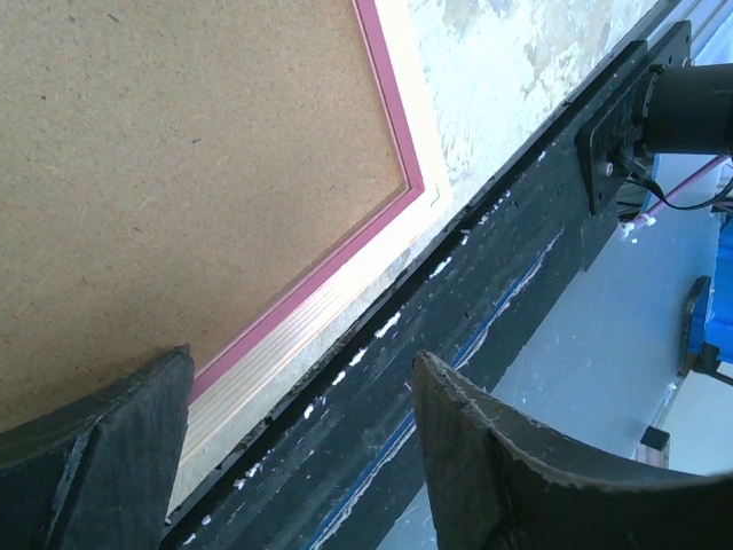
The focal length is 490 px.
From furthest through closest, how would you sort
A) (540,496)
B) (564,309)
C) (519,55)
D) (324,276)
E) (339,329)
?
1. (564,309)
2. (519,55)
3. (339,329)
4. (324,276)
5. (540,496)

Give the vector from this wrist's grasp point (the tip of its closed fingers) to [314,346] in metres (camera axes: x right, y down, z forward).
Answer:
(-0.002, 0.004, 0.054)

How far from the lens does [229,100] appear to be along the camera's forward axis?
0.458 ft

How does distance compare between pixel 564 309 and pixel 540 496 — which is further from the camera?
pixel 564 309

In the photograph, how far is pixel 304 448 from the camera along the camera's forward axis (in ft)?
0.70

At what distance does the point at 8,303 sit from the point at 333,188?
106mm

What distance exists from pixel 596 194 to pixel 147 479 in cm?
35.4

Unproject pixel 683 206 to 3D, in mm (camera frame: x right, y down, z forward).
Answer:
(336, -72, 548)

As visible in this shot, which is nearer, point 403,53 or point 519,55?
point 403,53

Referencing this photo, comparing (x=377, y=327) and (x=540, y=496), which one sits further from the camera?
(x=377, y=327)

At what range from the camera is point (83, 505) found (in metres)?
0.07

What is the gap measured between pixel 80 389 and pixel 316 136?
0.10m

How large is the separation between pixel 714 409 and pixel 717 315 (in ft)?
5.92

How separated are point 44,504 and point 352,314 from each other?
155mm

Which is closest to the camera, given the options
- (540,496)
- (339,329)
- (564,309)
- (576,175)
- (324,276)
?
(540,496)

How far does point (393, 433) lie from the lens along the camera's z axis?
10.19 inches

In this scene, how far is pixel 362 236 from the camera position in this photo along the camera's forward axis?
0.613 feet

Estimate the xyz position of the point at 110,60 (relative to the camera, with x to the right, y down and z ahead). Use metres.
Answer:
(-0.062, -0.052, 0.114)

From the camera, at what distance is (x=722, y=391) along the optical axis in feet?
7.60

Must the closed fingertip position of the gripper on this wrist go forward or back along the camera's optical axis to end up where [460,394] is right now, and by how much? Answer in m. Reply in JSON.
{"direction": "back", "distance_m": 0.040}

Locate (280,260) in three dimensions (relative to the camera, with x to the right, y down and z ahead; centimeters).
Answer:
(-2.9, -0.5, 16.5)

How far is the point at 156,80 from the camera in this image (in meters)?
0.12

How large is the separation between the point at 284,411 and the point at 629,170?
1.082 feet

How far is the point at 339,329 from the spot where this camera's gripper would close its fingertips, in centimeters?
6.4

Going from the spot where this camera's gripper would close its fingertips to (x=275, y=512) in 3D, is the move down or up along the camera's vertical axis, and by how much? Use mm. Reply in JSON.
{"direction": "down", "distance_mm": 77}

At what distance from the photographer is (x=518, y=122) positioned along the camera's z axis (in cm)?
27.9

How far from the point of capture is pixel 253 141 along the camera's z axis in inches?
5.82
